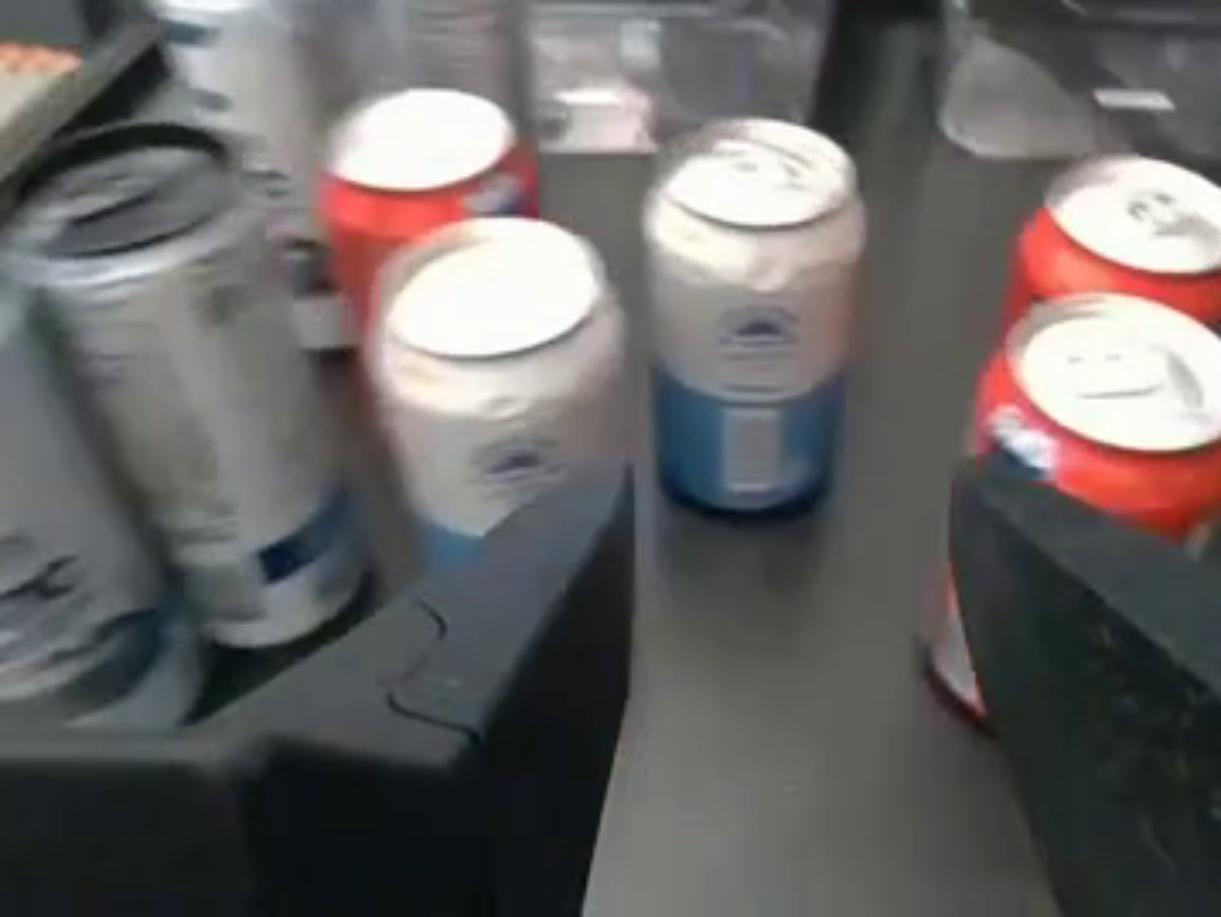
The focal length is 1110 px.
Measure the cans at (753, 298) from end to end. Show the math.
Physical size ≈ 13.1 cm
Edge pixels: (753, 117), (753, 516)
Size in the image = 516 − 117 = 399 px
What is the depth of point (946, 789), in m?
0.30
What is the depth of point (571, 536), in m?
0.09
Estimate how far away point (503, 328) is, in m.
0.27
